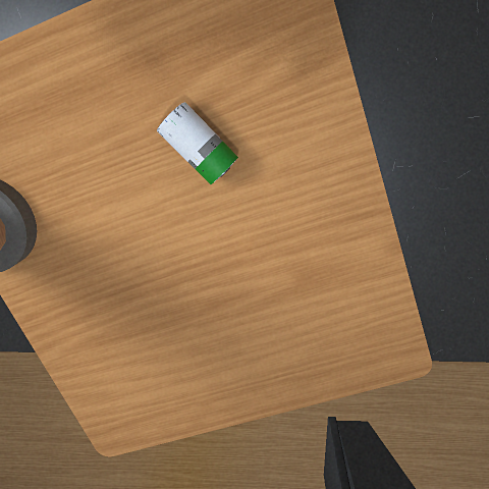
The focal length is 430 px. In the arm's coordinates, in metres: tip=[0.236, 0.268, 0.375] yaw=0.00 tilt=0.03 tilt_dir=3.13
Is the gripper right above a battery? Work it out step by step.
Battery: at (197, 143)
Spot straight below the gripper: (251, 173)
Gap right in the image ~ -0.041 m
Gap up in the image ~ 0.030 m
Image right, in the arm's axes = (cos(yaw), sin(yaw)) = (cos(0.00), sin(0.00)) = (1.000, 0.000)
Image up, in the arm's axes = (-sin(yaw), cos(yaw)) = (0.000, 1.000)
Move = gap right * image right + gap up * image up = -0.041 * (1.000, 0.000) + 0.030 * (0.000, 1.000) = (-0.041, 0.030) m
New position = tip + move = (0.236, 0.268) + (-0.041, 0.030) = (0.195, 0.298) m
Length of the move = sqrt((-0.041)**2 + 0.030**2) = 0.051 m
Lined up (within 0.02 m)? 0.051 >= 0.02, so no
